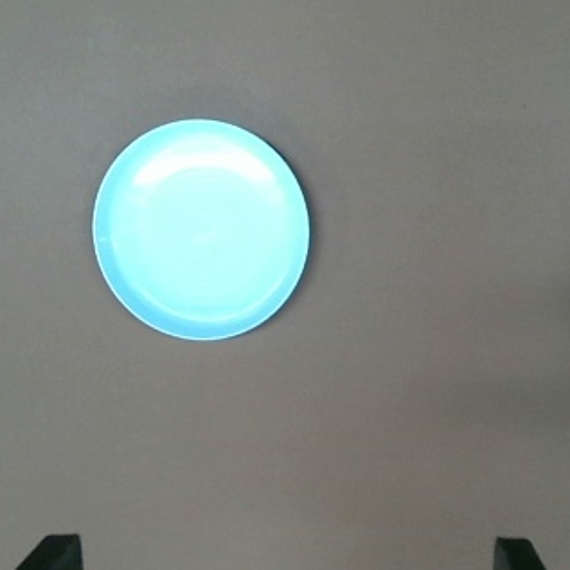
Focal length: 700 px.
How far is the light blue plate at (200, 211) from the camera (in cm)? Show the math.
Actual size ≈ 18.3 cm
Edge pixels: (201, 121), (201, 338)
Size in the image = 338 − 121 = 217 px
Distance from the camera = focal length × actual size ÷ size in the image = 700 × 18.3 ÷ 217 = 59.0 cm
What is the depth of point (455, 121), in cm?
57.8
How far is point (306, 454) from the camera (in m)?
0.629
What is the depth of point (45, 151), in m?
0.601
